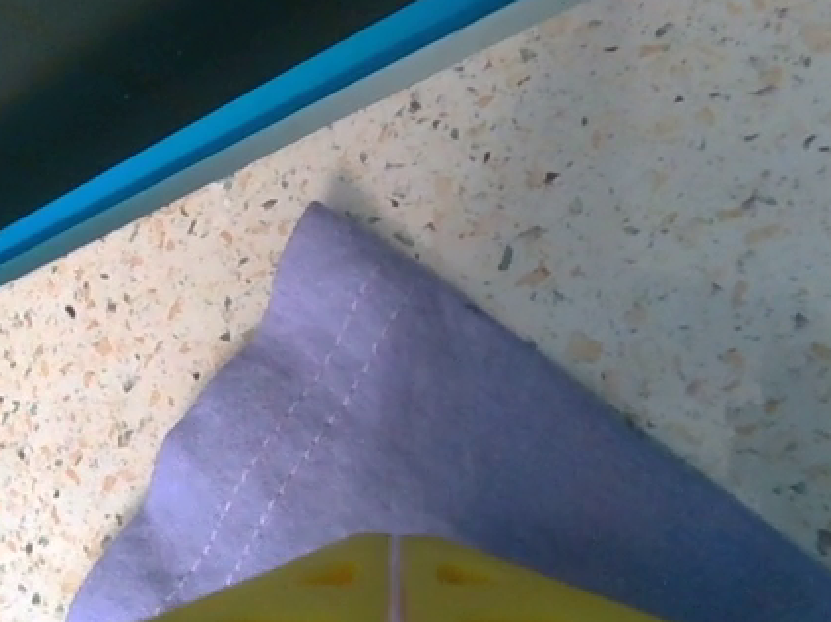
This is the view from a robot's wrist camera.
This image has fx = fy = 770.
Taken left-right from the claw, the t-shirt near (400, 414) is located 1 mm right.
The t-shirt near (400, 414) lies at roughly 111 mm from the camera.
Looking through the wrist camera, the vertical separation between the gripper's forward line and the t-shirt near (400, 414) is 6 mm up.
